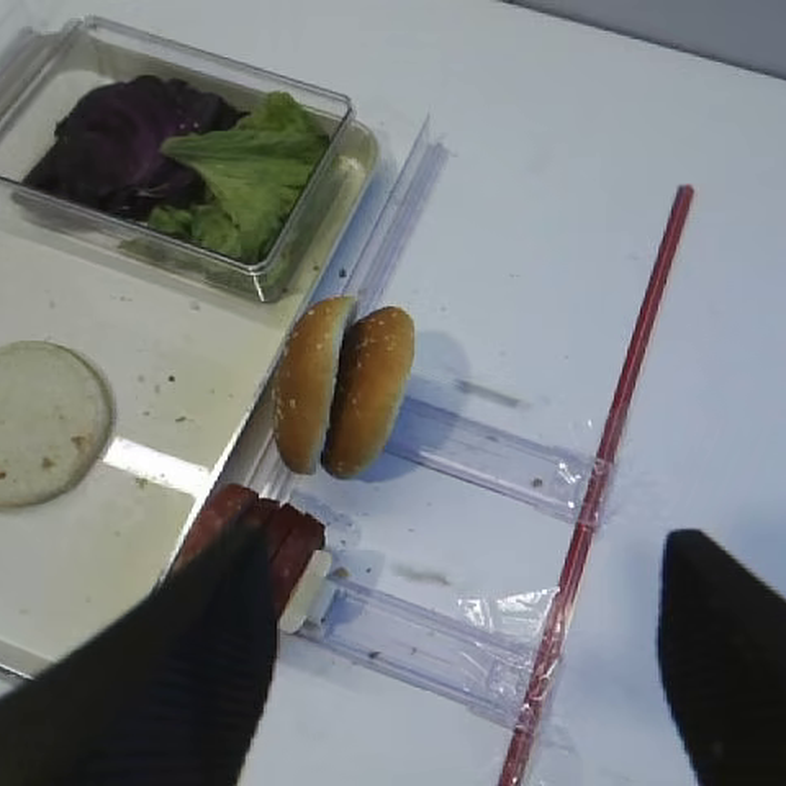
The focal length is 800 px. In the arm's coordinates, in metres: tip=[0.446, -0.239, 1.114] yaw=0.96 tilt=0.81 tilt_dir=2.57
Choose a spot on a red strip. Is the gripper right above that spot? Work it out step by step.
Red strip: pixel (559, 618)
Spot straight below the gripper: (484, 695)
Gap right in the image ≈ 0.040 m
Gap up in the image ≈ 0.038 m
Image right, in the arm's axes = (cos(yaw), sin(yaw)) = (cos(0.96), sin(0.96)) = (0.574, 0.819)
Image up, in the arm's axes = (-sin(yaw), cos(yaw)) = (-0.819, 0.574)
Move = gap right · image right + gap up · image up = 0.040 · (0.574, 0.819) + 0.038 · (-0.819, 0.574) = (-0.008, 0.055) m
Target = tip + move = (0.446, -0.239) + (-0.008, 0.055) = (0.438, -0.184) m
Length of the move = √((-0.008)² + 0.055²) = 0.056 m
Lined up (within 0.02 m)? 0.056 ≥ 0.02, so no
